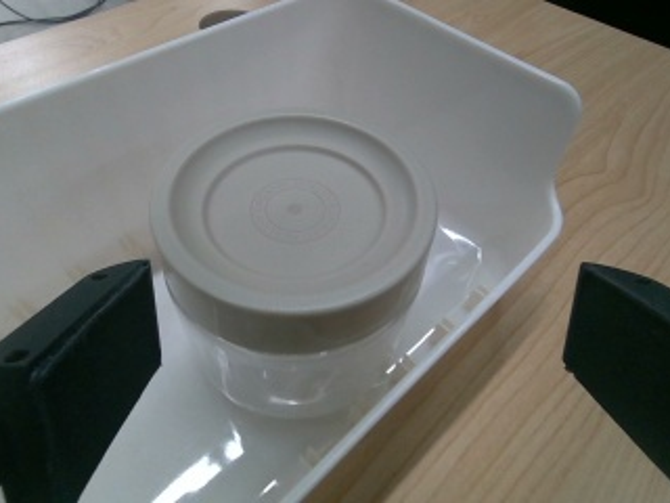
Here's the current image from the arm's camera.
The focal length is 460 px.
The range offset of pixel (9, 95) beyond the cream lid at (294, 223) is 17.3 centimeters.
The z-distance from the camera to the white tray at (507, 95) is 18.2 centimeters.
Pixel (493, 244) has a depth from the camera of 22.4 centimeters.
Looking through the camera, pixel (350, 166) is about 13.9 centimeters away.
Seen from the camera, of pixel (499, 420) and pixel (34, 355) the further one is pixel (499, 420).
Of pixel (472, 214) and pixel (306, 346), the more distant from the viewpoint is pixel (472, 214).
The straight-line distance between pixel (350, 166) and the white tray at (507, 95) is 8.6 centimeters.
